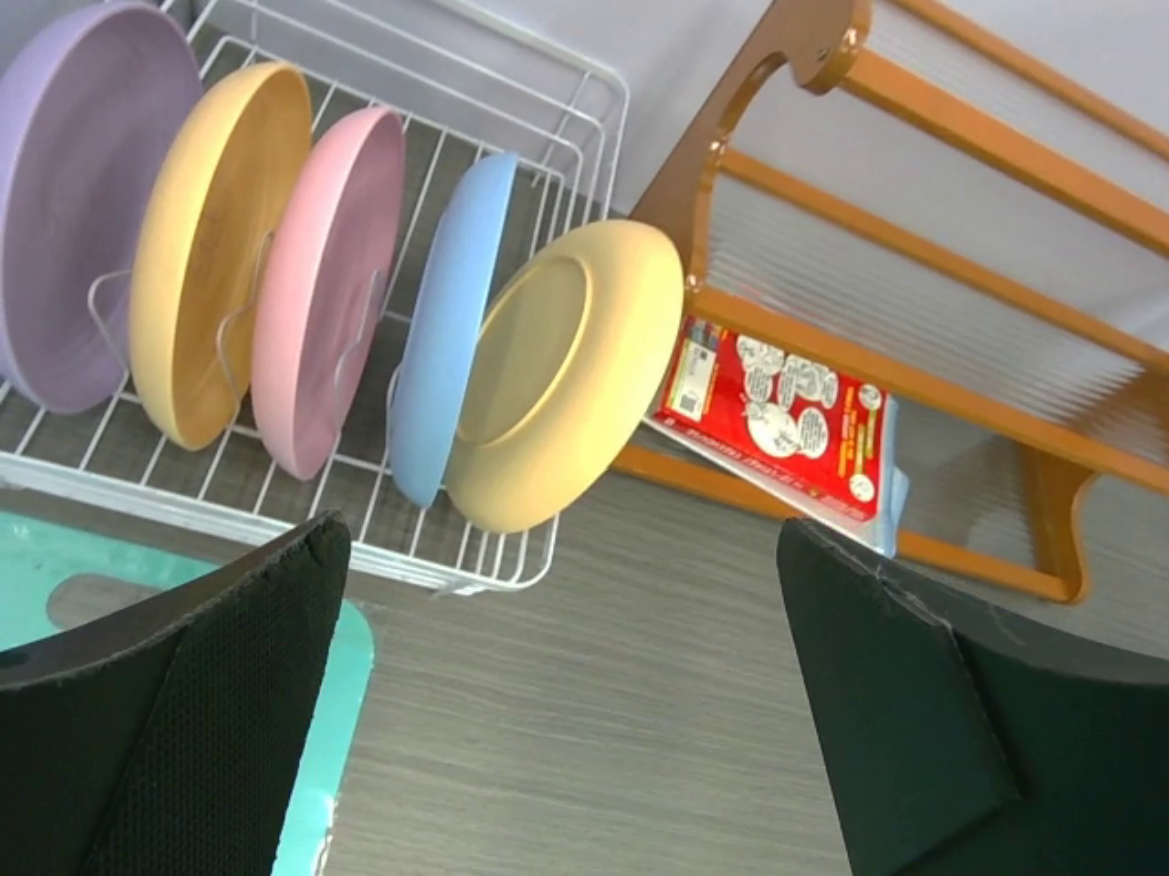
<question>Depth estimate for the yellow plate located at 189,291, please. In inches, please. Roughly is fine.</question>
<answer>The depth is 11 in.</answer>
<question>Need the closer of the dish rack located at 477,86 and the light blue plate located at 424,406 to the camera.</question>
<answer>It's the light blue plate.</answer>
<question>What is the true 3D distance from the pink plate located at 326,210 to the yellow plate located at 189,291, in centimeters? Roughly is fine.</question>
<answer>Straight line: 7 cm.</answer>
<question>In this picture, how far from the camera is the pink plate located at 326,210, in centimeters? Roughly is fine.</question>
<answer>29 cm from the camera.</answer>
